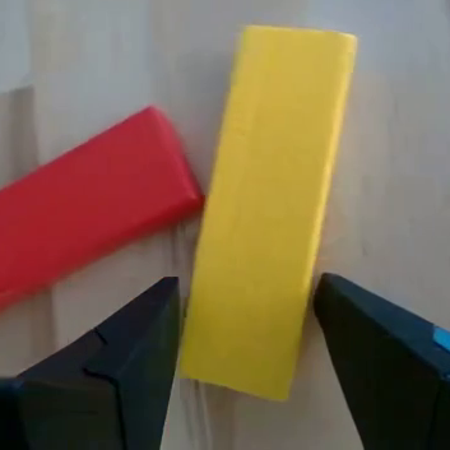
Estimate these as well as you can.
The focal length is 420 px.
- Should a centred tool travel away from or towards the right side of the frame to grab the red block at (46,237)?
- Away from
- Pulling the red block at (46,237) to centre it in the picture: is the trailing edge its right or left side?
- Left
